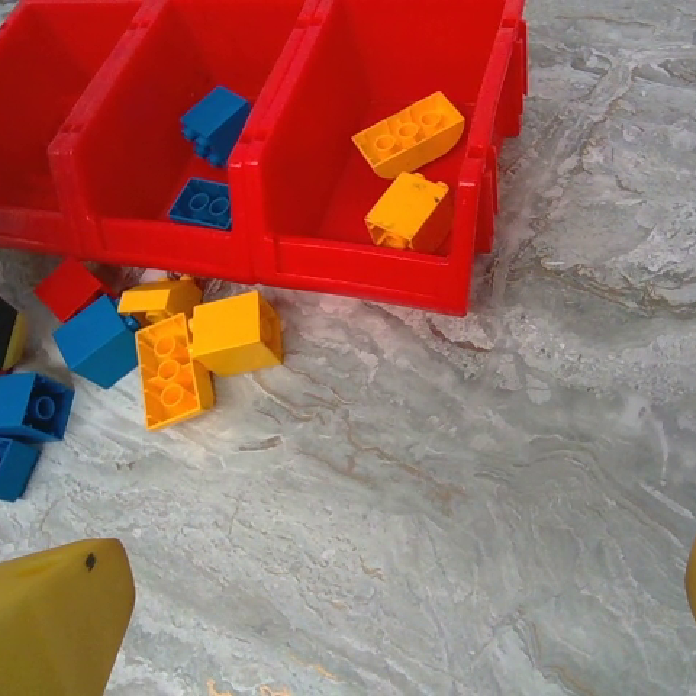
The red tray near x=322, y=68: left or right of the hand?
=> left
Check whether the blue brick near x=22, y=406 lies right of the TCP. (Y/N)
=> N
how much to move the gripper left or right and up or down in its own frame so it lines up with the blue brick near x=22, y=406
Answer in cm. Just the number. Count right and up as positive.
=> (-21.0, -8.9)
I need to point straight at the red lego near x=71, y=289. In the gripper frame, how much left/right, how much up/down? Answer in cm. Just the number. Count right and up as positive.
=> (-20.0, -4.0)
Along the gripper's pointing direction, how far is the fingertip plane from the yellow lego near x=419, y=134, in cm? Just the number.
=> 29.6
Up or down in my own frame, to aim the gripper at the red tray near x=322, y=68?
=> up
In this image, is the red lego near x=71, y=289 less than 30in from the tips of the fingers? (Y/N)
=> Y
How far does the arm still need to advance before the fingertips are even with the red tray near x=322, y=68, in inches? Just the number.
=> 11.5
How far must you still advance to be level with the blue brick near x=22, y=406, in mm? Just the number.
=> 197
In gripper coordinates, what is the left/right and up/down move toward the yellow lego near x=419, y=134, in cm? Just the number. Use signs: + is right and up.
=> (1.0, 4.4)
